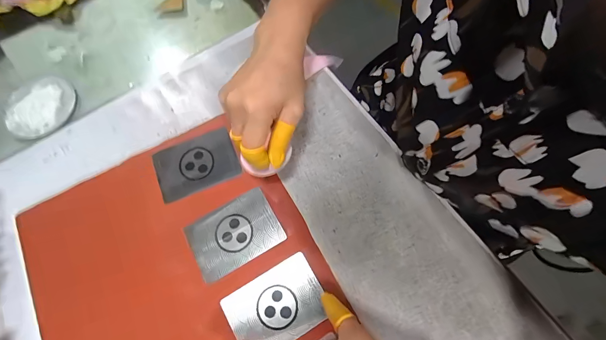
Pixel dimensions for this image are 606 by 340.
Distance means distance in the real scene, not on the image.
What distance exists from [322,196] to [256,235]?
7.9cm

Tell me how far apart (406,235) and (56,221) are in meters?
0.375

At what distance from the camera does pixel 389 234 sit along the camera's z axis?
0.304 meters

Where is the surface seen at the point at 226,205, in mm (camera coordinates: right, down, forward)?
(-79, 37, 313)

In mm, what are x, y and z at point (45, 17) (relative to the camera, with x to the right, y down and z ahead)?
(-365, -217, 430)

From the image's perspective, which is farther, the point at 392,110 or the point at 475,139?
the point at 392,110

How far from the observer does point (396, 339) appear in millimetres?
274

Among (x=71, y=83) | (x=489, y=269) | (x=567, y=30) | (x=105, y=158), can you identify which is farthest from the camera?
(x=71, y=83)

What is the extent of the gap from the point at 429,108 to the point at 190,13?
1.179 ft

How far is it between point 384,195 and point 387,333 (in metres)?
0.130

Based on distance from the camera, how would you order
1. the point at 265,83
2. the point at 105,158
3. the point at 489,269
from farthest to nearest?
the point at 105,158
the point at 489,269
the point at 265,83

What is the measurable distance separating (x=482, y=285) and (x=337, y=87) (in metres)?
0.256

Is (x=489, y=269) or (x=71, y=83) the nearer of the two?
(x=489, y=269)

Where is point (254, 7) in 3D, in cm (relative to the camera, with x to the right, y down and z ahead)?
(-6.7, -22.7, 42.3)

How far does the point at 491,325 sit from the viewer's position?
0.274 m

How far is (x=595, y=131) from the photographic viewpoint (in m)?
0.150

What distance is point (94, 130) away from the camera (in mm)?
355

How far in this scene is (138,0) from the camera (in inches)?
16.92

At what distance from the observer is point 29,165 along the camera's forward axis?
347 millimetres

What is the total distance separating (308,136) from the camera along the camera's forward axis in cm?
34.4

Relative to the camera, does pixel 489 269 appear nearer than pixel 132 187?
Yes

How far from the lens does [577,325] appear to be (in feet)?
3.089

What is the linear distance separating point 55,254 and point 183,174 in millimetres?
166
